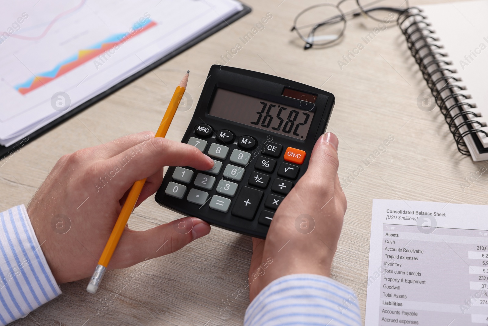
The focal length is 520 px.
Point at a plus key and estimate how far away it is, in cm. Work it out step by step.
Position in the image: (247, 203)
Edge pixels: (239, 217), (255, 189)
Size in the image = sqrt((255 - 239)^2 + (217 - 189)^2) = 32 px
True size: about 2.4 cm
Depth = focal length * true size / size in the image = 520 * 2.4 / 32 = 39.0 cm
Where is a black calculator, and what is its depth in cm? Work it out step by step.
Position in the image: (246, 148)
Edge pixels: (199, 217), (292, 81)
Size in the image = sqrt((292 - 199)^2 + (217 - 81)^2) = 165 px
True size: about 13.3 cm
Depth = focal length * true size / size in the image = 520 * 13.3 / 165 = 41.9 cm
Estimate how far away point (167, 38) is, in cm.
55.3
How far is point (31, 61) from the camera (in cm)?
54.0
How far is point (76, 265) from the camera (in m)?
0.387
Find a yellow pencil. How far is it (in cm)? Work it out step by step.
Position in the image: (133, 195)
Edge pixels: (90, 291), (188, 72)
Size in the image = sqrt((188 - 90)^2 + (291 - 72)^2) = 240 px
True size: about 17.4 cm
Depth = focal length * true size / size in the image = 520 * 17.4 / 240 = 37.7 cm
